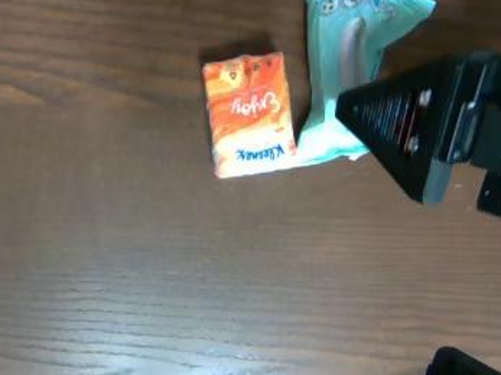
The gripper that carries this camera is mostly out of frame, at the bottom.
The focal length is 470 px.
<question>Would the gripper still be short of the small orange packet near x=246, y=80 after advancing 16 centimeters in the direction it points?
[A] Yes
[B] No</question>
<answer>A</answer>
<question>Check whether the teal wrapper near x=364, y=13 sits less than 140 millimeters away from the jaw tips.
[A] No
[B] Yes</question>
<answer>A</answer>
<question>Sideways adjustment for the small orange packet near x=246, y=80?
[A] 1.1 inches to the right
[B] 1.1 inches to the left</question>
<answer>A</answer>
